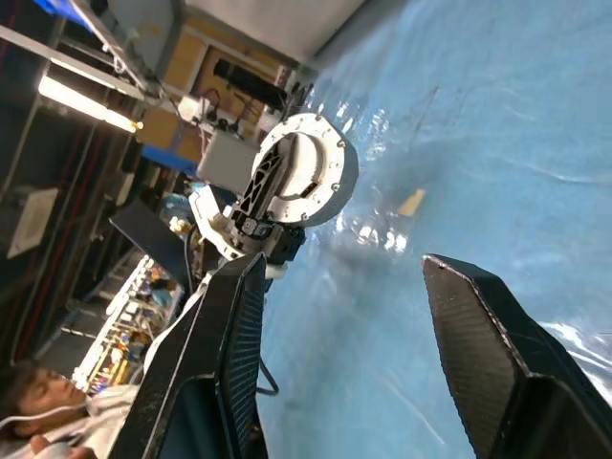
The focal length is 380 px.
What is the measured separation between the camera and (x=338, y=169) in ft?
0.833

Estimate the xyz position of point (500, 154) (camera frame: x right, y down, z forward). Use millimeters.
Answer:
(125, -50, 235)

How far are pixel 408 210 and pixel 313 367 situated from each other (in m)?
0.171

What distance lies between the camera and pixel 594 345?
0.475 feet

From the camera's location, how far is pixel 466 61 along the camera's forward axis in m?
0.317

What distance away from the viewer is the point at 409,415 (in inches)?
8.59

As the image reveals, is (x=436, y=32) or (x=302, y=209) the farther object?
(x=436, y=32)

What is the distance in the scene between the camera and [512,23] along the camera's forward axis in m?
0.278

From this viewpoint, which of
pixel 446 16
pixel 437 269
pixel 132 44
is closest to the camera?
pixel 437 269

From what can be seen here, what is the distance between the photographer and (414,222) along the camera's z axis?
293 millimetres

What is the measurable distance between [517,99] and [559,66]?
0.091ft

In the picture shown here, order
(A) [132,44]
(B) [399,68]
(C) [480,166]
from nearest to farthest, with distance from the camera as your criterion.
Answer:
(C) [480,166]
(B) [399,68]
(A) [132,44]

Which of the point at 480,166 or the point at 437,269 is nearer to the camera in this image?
the point at 437,269

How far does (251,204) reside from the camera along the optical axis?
0.906 ft

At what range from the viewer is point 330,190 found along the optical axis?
254 mm

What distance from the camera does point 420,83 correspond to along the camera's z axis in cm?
38.1

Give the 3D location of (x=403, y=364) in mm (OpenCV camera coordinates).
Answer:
(65, 84, 241)

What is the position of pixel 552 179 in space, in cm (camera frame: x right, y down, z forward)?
(12.8, -2.8, 19.2)

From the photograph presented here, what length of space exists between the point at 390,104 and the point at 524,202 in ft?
0.870

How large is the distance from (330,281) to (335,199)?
0.504 ft

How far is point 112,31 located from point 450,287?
30.47 inches

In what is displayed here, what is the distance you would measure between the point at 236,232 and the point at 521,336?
9.55 inches

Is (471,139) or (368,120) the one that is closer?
(471,139)
